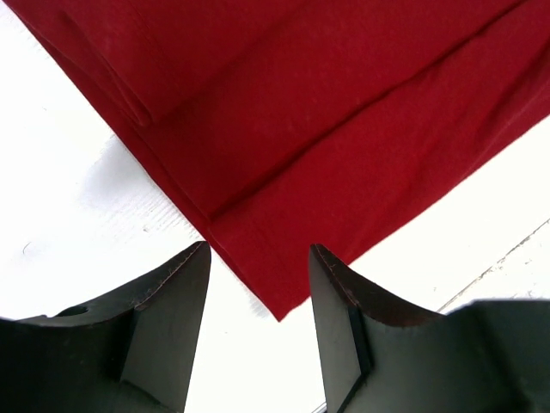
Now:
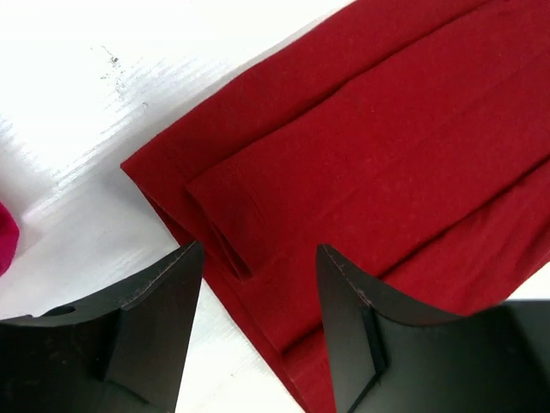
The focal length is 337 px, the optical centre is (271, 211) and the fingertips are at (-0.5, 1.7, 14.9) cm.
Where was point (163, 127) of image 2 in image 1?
out of view
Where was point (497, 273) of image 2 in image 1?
[453, 143]
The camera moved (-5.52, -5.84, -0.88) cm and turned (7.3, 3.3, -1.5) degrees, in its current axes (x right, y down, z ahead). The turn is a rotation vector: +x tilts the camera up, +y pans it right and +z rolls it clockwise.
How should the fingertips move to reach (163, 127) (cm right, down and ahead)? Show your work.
Same point in image 1: out of view, so can't triangulate
Estimated depth ≈ 15.1 cm
Right of the camera = (x - centre x) · depth / focal length = (163 - 271) · 15.1 / 337 = -4.8 cm
Down from the camera = (y - centre y) · depth / focal length = (127 - 211) · 15.1 / 337 = -3.8 cm
From the fingertips = (right, down, depth) - fingertips = (-4.8, -3.8, 15.1) - (-0.5, 1.7, 14.9) = (-4.3, -5.5, 0.2) cm
Would the fingertips close on that exact spot? no
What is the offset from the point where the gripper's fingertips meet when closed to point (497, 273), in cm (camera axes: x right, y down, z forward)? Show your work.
Same point in image 1: (453, 143)
Lens distortion: small
Corrected for the turn = (453, 143) rotated by (-7.3, -3.3, 1.5) degrees = (427, 192)
Parallax in y = 192 - 273 = -81 px
Pixels from centre = 192 - 211 = -19 px
Depth = (focal length · move down - pixels from centre · move ahead) / parallax = (337 · (-5.84) - (-19) · (-0.88)) / (-81) = (-1968.08 - 16.72) / (-81) = -1984.8 / (-81) = 24.5 cm
Right of the camera ≈ 16.6 cm
Down from the camera ≈ 4.5 cm
From the fingertips = (right, down, depth) - fingertips = (16.6, 4.5, 24.5) - (-0.5, 1.7, 14.9) = (17.1, 2.8, 9.6) cm
Would the fingertips close on that exact spot? no
